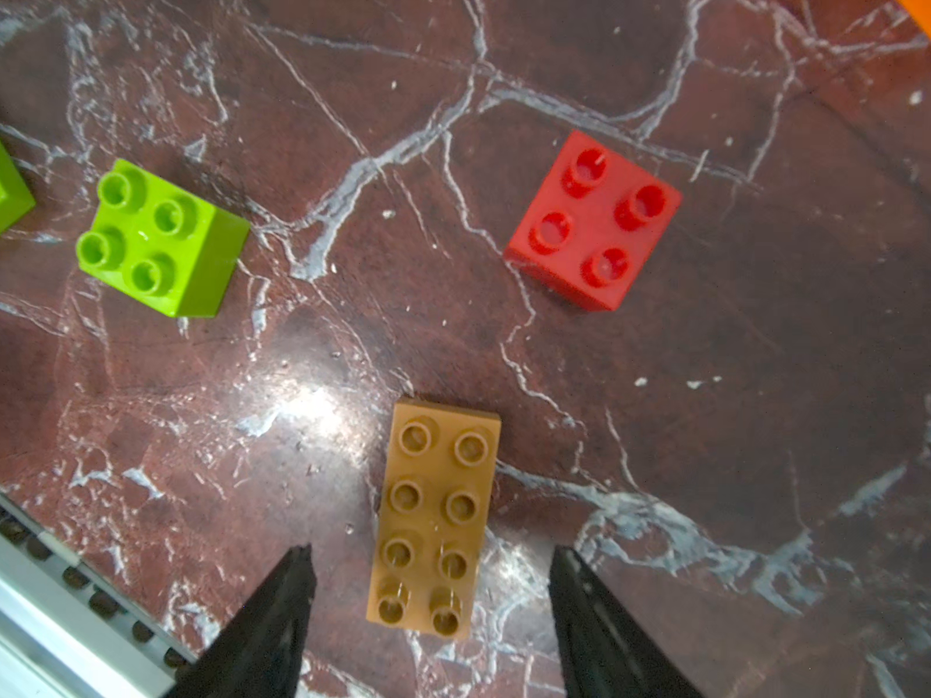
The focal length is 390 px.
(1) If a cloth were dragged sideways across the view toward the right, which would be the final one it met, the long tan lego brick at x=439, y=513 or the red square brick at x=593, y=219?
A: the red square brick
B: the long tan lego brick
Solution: A
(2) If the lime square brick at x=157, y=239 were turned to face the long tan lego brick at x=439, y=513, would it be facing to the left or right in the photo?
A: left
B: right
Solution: B
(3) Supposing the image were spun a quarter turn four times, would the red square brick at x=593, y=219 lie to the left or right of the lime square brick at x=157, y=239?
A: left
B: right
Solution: B
